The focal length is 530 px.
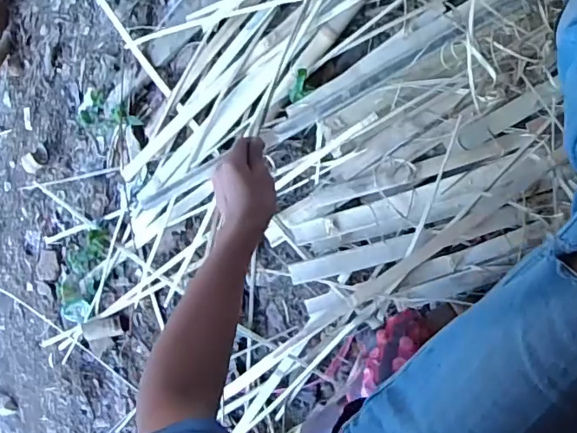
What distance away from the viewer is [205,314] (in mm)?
497

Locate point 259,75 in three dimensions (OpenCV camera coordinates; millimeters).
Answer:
(-58, -249, 950)

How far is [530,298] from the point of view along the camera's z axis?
0.319 meters

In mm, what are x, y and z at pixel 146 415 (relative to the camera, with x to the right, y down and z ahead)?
(-136, 175, 436)

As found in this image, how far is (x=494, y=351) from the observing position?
33.9 cm

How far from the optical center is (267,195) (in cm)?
64.3

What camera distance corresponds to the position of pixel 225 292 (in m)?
0.537

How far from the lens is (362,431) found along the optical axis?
1.419 ft

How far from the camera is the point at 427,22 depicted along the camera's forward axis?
770mm

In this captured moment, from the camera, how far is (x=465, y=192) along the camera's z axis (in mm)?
715

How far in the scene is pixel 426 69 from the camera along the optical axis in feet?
2.525

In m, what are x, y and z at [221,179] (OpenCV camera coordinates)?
(-0.081, -0.041, 0.641)
